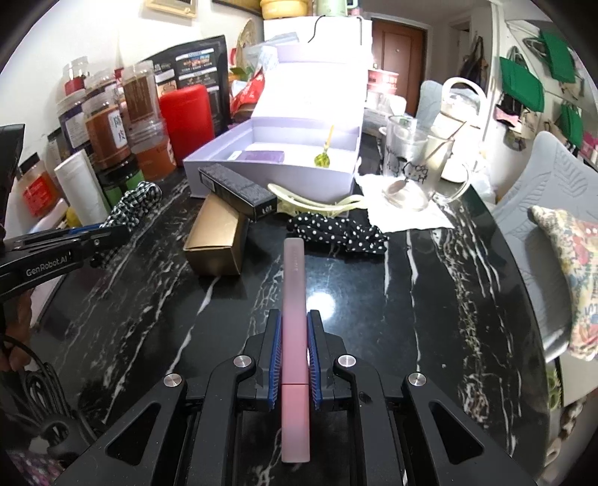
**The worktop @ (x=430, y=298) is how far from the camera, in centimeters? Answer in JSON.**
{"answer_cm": 18.1}

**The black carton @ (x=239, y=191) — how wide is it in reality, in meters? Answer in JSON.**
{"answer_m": 0.030}

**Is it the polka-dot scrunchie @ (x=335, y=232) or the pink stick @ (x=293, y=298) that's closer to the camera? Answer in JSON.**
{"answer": "pink stick"}

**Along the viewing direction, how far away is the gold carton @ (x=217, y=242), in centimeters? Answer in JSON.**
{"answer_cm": 18.0}

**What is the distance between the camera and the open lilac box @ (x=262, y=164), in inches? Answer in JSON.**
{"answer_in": 9.5}

